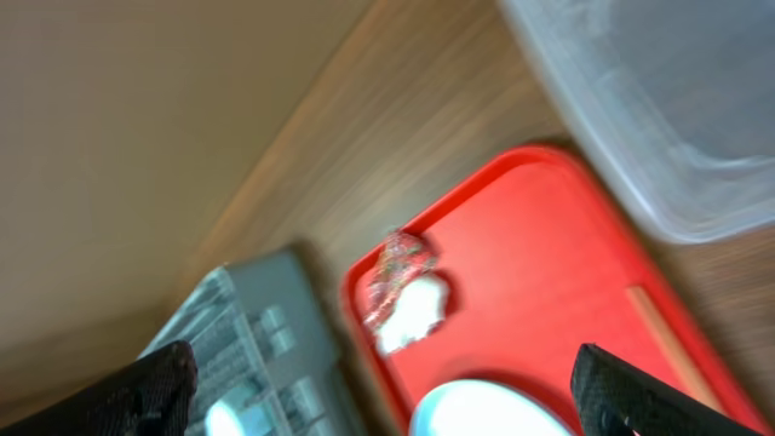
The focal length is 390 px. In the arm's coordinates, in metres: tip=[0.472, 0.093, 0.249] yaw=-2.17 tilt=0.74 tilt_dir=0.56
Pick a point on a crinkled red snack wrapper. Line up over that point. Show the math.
Crinkled red snack wrapper: pixel (407, 258)
Going straight down, the gripper lands at: (606, 224)
Gap right in the image ~ -0.174 m
Gap up in the image ~ -0.054 m
Image right, in the arm's axes = (cos(yaw), sin(yaw)) = (cos(-2.17), sin(-2.17)) = (-0.564, -0.826)
Image up, in the arm's axes = (-sin(yaw), cos(yaw)) = (0.826, -0.564)
Move = gap right * image right + gap up * image up = -0.174 * (-0.564, -0.826) + (-0.054) * (0.826, -0.564) = (0.054, 0.174) m
New position = tip + move = (0.472, 0.093) + (0.054, 0.174) = (0.526, 0.267) m
Distance to move = sqrt(0.054**2 + 0.174**2) = 0.182 m
Lined up before moving (within 0.02 m)? 0.182 >= 0.02, so no
